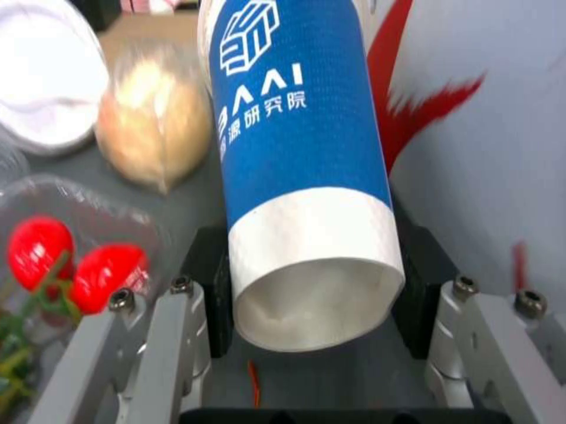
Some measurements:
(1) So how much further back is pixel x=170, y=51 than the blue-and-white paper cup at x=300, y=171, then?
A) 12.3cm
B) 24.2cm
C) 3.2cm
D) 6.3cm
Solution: A)
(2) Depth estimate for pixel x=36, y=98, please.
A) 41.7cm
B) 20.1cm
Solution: B)
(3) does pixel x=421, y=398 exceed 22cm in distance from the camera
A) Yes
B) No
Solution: B)
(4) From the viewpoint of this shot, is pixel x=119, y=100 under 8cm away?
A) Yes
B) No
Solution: B)
